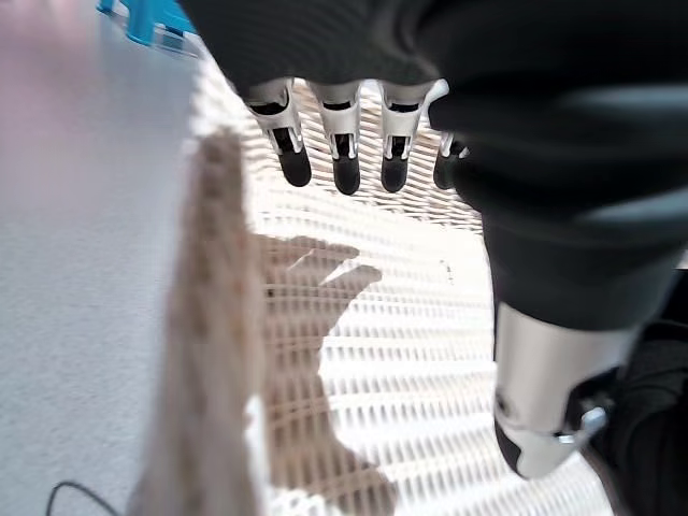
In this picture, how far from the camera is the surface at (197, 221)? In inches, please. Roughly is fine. 6
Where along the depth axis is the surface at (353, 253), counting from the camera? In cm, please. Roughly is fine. 21
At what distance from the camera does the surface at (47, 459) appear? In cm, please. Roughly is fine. 9
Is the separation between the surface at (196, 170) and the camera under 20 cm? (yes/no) yes
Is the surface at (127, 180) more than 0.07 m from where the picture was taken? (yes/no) yes
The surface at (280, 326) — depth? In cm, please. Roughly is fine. 15
